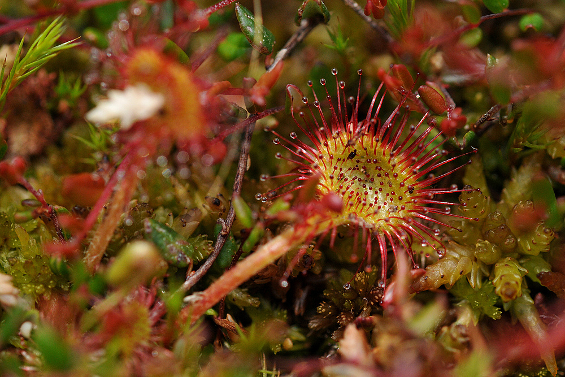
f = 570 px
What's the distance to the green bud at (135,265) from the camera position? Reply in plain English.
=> The distance from the camera to the green bud at (135,265) is 0.038 metres.
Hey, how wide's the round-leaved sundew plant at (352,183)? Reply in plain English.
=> Side to side, the width of the round-leaved sundew plant at (352,183) is about 0.020 metres.
